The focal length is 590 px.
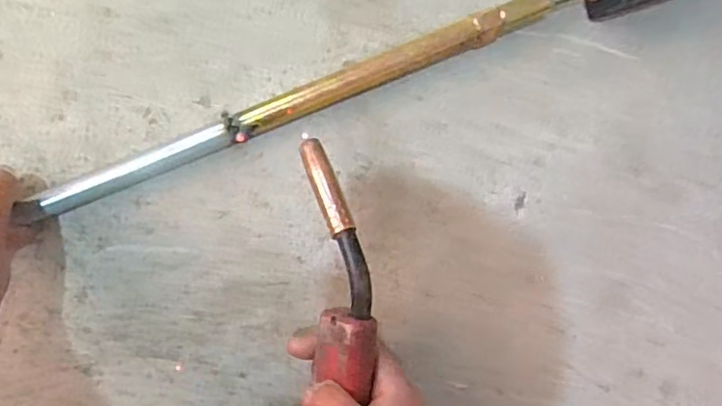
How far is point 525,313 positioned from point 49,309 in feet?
1.289

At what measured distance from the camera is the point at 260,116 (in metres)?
0.451

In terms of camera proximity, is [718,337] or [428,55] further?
[718,337]

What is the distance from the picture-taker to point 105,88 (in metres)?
0.443

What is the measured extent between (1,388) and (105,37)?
289mm

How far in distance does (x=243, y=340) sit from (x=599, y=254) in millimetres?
305

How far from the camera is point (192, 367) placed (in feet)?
1.515

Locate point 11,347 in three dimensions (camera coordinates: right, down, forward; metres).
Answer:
(-0.278, 0.114, 0.430)

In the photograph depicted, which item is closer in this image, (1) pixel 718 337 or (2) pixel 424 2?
(2) pixel 424 2

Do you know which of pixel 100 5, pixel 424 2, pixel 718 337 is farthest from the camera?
pixel 718 337

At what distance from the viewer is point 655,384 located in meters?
0.550

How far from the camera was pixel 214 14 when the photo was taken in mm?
457

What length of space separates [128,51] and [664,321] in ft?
1.630

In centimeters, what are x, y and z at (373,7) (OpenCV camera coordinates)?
(0.7, -15.0, 48.4)

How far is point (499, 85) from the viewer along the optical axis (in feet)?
1.673

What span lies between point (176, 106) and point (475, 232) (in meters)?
0.262

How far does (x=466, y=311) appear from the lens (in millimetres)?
510

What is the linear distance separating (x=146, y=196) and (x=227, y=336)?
0.130m

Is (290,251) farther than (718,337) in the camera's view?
No

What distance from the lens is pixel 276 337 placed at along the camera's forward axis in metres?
0.480

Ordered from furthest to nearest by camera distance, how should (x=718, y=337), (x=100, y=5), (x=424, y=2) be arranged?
(x=718, y=337)
(x=424, y=2)
(x=100, y=5)

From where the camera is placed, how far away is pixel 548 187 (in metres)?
0.519

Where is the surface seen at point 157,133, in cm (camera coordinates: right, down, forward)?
(-15.9, -5.4, 45.2)
